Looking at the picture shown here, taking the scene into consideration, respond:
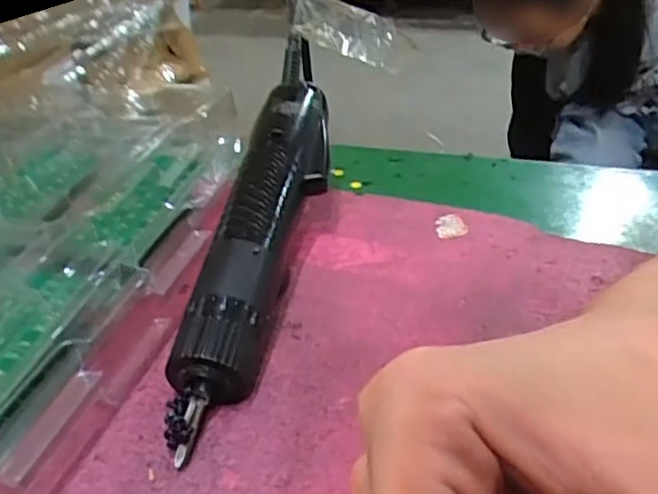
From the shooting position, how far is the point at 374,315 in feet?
0.965

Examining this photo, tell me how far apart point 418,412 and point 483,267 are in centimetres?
20.4

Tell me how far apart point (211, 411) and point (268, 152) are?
0.434 ft

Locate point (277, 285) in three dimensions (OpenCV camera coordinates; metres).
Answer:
(-0.023, 0.017, 0.298)

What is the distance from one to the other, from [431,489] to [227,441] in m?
0.142

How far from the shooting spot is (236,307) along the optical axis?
26.2 centimetres

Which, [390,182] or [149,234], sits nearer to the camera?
[149,234]

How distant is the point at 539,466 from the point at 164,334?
204 millimetres

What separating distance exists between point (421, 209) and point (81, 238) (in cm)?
17.7

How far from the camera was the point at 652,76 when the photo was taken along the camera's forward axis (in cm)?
106.1

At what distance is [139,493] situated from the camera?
0.745 feet

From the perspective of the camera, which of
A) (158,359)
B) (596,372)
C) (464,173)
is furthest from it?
(464,173)

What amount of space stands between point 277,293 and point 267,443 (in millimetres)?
77

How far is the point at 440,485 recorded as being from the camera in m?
0.115

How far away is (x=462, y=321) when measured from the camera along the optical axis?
285mm

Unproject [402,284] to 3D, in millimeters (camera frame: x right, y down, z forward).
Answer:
(35, 18, 312)

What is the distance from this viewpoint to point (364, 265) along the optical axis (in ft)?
1.070

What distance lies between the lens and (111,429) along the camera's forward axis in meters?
0.250

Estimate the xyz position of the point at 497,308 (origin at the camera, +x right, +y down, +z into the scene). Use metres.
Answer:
(0.074, 0.027, 0.290)

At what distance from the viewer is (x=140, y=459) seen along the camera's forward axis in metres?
0.238

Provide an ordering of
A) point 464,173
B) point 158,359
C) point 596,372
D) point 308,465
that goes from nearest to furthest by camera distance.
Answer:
point 596,372
point 308,465
point 158,359
point 464,173

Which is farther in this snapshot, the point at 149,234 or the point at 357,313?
the point at 149,234

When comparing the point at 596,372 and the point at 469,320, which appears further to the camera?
the point at 469,320
